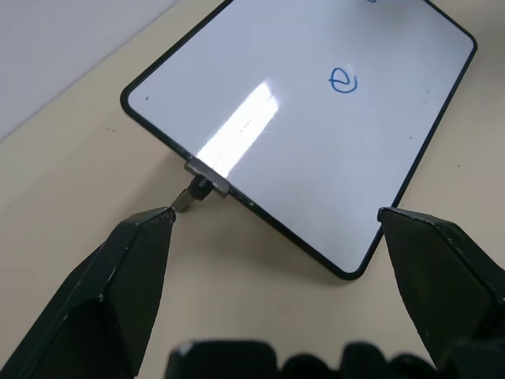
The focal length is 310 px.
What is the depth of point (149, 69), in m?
0.19
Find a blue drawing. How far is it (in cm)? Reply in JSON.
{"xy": [342, 88], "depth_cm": 23.1}
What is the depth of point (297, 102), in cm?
21.5
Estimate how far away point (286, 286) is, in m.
0.21
